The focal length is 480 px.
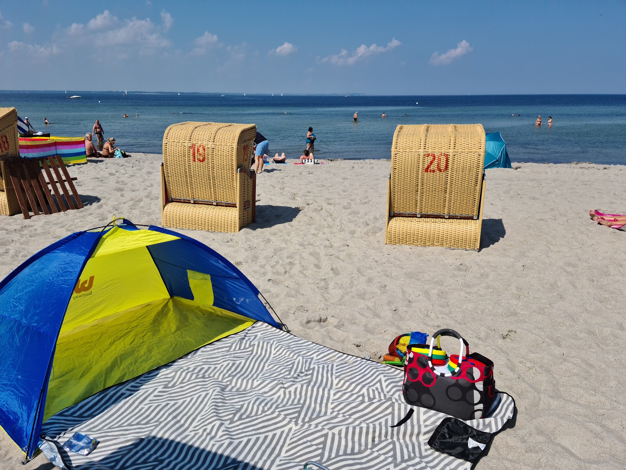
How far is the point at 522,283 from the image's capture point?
6.21m

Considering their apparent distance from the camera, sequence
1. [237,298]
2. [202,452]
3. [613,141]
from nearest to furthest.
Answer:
1. [202,452]
2. [237,298]
3. [613,141]

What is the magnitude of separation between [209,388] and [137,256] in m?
1.93

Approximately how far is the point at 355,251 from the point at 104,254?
4035mm

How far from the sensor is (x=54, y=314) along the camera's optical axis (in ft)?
12.9

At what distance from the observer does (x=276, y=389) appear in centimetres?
406

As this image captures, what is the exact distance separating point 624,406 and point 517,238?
4.28 metres

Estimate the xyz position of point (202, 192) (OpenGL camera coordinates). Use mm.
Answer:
(-1906, 729, -8234)

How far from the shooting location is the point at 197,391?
4039mm

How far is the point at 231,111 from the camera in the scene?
245ft

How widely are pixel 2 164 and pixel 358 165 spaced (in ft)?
33.6

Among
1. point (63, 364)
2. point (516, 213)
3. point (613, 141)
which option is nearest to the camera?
point (63, 364)

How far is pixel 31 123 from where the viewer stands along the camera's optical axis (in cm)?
3956

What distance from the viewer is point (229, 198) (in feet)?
26.7

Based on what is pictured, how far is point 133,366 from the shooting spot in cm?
439

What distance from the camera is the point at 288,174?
526 inches

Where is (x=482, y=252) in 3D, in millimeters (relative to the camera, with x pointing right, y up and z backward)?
(2578, -259, -7301)

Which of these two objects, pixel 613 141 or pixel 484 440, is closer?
pixel 484 440

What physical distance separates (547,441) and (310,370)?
193 centimetres

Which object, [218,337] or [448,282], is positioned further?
[448,282]

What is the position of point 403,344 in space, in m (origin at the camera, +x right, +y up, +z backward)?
(0.85, -1.03, -4.50)

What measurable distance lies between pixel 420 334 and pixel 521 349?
1.11 metres

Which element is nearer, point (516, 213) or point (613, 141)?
point (516, 213)
